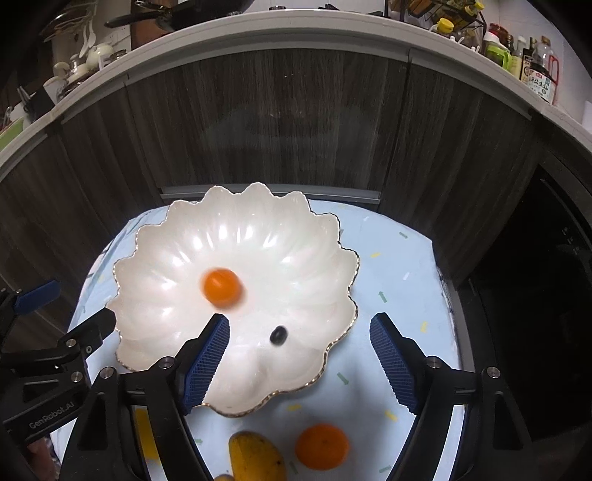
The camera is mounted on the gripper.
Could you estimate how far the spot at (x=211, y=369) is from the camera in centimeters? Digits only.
8.6

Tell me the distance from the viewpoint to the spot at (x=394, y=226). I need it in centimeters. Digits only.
33.7

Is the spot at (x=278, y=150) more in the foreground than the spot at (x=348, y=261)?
nope

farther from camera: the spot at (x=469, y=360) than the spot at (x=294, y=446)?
yep

